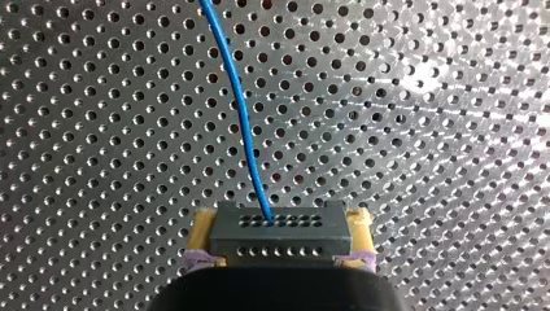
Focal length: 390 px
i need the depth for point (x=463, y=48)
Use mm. approximately 316 mm
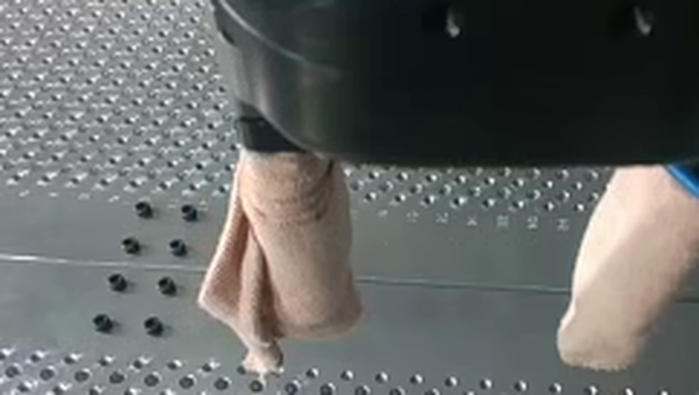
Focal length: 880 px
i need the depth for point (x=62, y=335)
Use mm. approximately 531 mm
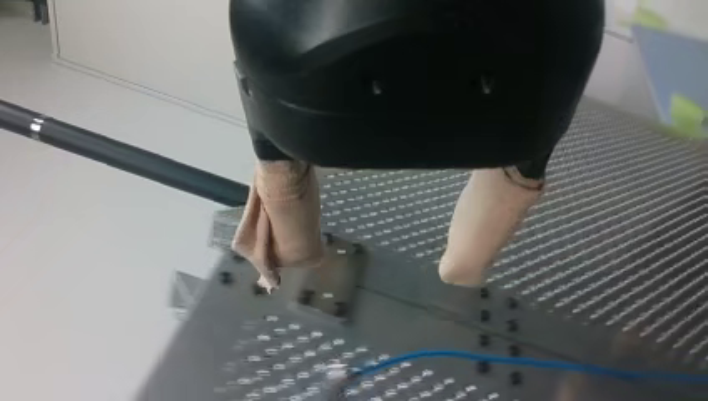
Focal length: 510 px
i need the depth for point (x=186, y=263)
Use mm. approximately 1345 mm
